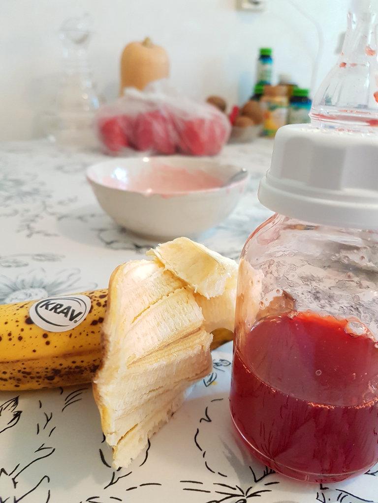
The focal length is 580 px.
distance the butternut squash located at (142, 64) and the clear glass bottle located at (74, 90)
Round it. ~11 cm
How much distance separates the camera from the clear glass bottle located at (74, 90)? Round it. ~91 cm
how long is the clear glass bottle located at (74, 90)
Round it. ~20 cm
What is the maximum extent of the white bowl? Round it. ~14 cm
